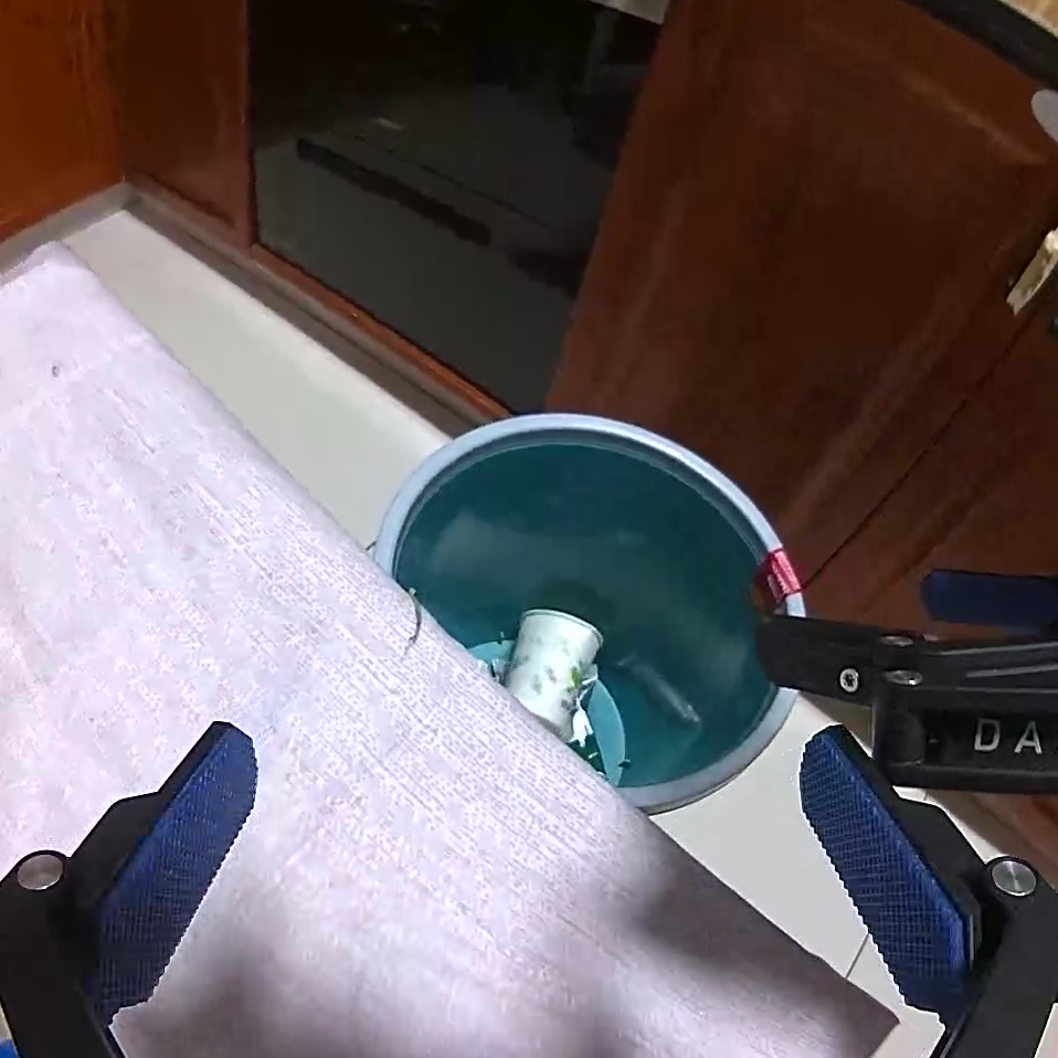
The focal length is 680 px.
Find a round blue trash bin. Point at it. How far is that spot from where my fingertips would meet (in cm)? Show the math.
Where the fingertips would meet: pixel (522, 724), depth ≈ 13.1 cm
Round blue trash bin: pixel (595, 519), depth ≈ 46.1 cm
Ahead = object depth − fingertip depth = 46.1 − 13.1 = 33.0 cm
Right of the fingertips ≈ 4.9 cm
Down from the fingertips ≈ -5.4 cm
Total distance = √(ahead² + right² + down²) = √(33.0² + 4.9² + (-5.4)²) = 33.8 cm
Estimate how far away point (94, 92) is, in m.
0.89
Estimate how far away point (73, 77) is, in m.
0.82
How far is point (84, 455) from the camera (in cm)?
26.3
